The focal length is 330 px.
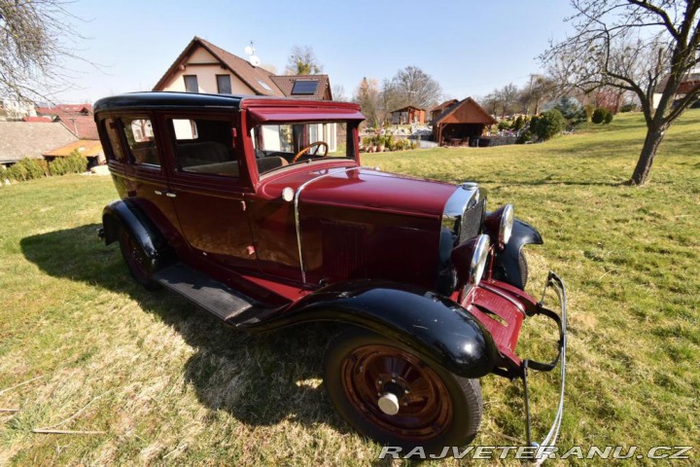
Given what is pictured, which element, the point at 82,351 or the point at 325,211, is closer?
the point at 325,211

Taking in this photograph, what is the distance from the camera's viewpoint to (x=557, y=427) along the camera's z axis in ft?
5.69

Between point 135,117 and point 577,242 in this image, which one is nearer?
point 135,117

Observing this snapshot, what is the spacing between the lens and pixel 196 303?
9.19 feet

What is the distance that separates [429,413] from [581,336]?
1.91 metres

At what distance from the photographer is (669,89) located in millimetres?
7352

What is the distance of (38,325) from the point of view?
332 centimetres

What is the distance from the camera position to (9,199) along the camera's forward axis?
30.7ft

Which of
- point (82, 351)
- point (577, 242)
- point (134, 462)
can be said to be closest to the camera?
point (134, 462)

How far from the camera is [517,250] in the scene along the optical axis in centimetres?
300

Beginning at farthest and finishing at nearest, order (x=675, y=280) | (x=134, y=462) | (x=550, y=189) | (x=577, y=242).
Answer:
(x=550, y=189), (x=577, y=242), (x=675, y=280), (x=134, y=462)

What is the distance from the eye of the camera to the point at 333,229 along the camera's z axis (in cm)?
250

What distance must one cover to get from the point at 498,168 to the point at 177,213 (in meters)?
11.5

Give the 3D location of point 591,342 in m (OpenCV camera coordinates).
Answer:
(2.14, 0.97, 2.90)

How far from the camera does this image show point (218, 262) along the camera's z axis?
129 inches

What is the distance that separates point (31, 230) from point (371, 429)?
7.66 meters

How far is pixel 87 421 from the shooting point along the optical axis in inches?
89.7

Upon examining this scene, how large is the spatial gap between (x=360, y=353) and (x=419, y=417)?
0.55 metres

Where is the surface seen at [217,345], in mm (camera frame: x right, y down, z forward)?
(-1210, 1024, 2980)

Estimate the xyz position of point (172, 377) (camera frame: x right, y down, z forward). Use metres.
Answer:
(-1.43, 1.17, 2.64)

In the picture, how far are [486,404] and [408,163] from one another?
43.7 ft

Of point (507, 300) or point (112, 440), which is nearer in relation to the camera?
point (112, 440)

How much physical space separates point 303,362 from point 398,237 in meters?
1.35
